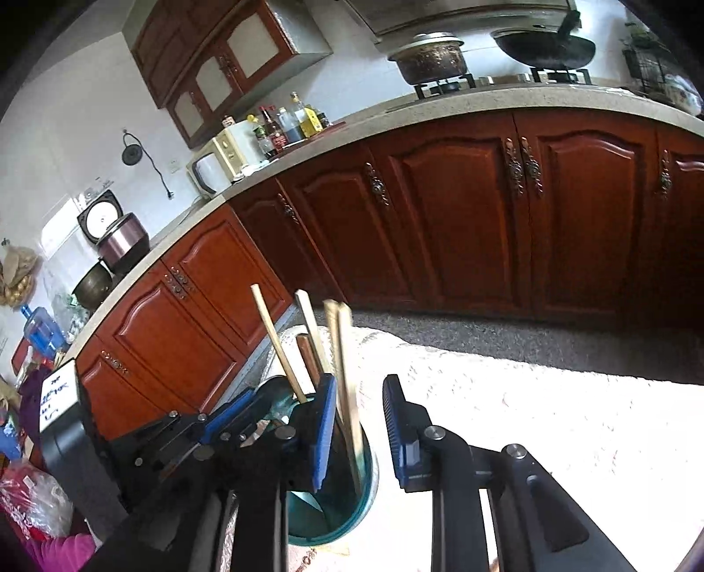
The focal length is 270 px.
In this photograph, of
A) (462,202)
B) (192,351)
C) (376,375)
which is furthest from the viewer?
(192,351)

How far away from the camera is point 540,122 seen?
0.381 metres

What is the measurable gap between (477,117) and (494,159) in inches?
4.48

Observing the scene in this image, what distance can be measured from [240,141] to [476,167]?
44.65 inches

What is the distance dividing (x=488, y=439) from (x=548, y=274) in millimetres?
661

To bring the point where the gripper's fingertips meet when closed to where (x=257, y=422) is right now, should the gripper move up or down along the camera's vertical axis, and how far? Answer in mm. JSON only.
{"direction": "down", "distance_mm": 40}

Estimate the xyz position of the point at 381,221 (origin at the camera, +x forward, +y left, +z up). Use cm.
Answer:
(83.2, -7.9, 28.5)

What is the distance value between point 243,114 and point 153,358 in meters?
1.477

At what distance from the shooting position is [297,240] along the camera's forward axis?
1.084 m

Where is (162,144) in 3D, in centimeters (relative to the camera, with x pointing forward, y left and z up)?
(112.5, 122.7, 104.7)

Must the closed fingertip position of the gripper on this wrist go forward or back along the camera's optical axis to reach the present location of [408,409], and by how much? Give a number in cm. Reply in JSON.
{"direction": "back", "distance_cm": 3.1}

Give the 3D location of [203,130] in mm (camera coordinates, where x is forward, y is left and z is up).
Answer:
(1140, 905, 1064)

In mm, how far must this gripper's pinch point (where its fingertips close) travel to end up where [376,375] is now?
185

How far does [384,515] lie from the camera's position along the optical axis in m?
0.220

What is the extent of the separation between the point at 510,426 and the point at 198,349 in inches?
47.06

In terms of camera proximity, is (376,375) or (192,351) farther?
(192,351)

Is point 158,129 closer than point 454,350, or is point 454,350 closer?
point 454,350

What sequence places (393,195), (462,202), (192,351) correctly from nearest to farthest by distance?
(462,202)
(393,195)
(192,351)

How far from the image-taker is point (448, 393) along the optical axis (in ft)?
0.841

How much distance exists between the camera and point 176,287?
94.4 cm

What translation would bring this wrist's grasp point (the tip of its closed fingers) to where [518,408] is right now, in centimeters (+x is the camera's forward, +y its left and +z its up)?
(8.1, -15.1, -5.6)

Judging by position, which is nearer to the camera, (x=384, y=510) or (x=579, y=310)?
(x=384, y=510)

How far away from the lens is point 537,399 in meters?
0.201

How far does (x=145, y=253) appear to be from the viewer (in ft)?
2.927

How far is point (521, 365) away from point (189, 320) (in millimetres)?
1177

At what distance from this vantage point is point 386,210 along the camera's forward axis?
79.1 cm

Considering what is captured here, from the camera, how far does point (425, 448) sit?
0.259 feet
